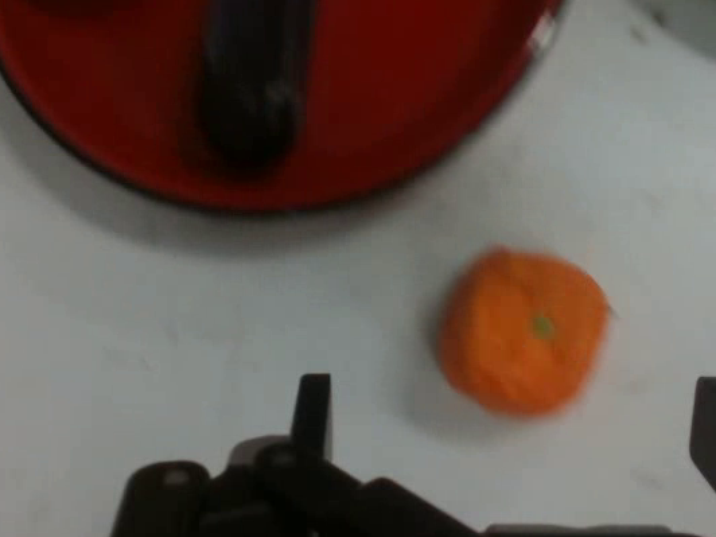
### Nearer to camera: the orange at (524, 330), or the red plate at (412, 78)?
The orange.

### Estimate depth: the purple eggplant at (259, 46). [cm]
About 30.5cm.

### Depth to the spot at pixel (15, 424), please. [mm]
About 330mm.

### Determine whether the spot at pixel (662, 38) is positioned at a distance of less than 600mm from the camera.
Yes.

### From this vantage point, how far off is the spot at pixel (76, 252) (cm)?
About 33.8cm.

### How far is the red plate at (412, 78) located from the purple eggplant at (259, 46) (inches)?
About 2.6in.

